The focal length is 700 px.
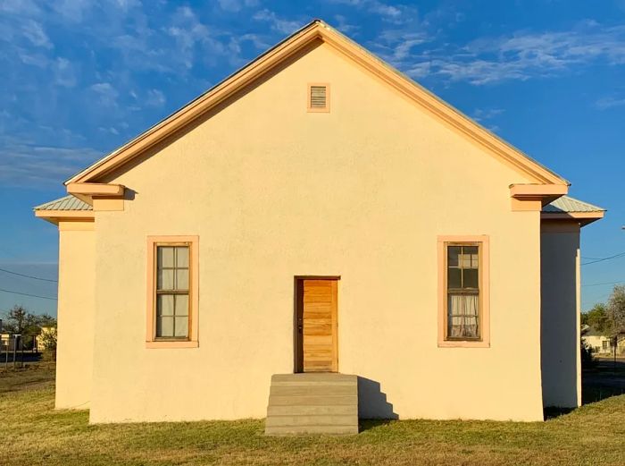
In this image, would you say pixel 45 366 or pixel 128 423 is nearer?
pixel 128 423

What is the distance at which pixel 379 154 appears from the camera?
13.5m

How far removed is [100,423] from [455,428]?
6.47m

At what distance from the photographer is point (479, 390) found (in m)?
13.2

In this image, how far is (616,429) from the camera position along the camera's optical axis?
12.4 metres

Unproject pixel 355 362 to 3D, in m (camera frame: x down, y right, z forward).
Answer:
(2.44, 0.82, 13.24)

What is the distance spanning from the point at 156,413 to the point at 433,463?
5722mm

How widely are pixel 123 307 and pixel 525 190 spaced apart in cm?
784

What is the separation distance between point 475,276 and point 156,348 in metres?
6.20

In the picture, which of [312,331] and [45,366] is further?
[45,366]

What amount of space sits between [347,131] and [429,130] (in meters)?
1.58

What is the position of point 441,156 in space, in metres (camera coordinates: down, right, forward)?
(-1.48, 2.48, 13.52)

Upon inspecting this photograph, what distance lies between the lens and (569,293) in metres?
15.7

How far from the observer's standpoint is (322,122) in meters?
13.6

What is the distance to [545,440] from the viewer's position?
11.4 meters

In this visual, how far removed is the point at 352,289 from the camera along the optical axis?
13.4m

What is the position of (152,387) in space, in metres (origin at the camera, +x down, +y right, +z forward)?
(2.88, -2.99, 13.12)

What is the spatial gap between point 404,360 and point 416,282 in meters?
1.48

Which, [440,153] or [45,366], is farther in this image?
[45,366]

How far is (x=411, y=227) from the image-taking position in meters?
13.5

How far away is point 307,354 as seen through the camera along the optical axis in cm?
1352
